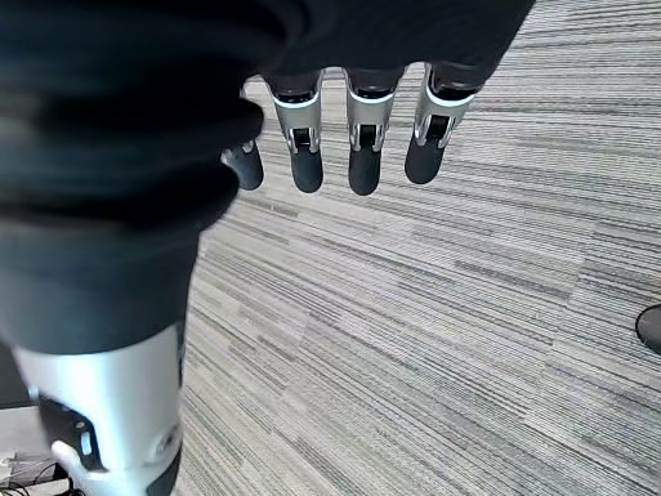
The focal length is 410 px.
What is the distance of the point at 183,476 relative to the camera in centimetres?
118.8

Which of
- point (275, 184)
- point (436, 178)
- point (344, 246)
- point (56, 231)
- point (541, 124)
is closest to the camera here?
point (56, 231)

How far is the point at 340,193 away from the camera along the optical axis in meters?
0.915

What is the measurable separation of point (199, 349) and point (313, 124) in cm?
122.1

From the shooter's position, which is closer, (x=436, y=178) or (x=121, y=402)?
(x=121, y=402)

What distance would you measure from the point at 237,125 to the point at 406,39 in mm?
41

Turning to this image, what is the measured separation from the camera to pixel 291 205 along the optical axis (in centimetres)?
103.3

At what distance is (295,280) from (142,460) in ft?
2.940

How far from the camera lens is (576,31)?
627 mm

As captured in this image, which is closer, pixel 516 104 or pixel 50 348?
pixel 50 348

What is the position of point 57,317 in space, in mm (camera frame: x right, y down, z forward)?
(-43, 11, 64)

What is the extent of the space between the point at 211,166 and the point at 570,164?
2.131 feet

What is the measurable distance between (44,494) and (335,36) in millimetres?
1906

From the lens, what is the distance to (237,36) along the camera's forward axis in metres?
0.061

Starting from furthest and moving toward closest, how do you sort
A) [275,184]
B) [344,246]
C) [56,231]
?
[275,184], [344,246], [56,231]

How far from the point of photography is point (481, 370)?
62.8 centimetres

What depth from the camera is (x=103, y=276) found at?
0.208 feet

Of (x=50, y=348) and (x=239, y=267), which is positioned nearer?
(x=50, y=348)

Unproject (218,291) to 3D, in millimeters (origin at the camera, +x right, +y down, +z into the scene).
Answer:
(-339, 133, 1219)

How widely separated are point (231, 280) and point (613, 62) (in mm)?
970

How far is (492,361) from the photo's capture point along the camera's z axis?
0.619 m

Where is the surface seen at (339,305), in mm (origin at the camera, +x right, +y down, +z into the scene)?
(19, 124, 856)

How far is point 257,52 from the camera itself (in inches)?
2.62
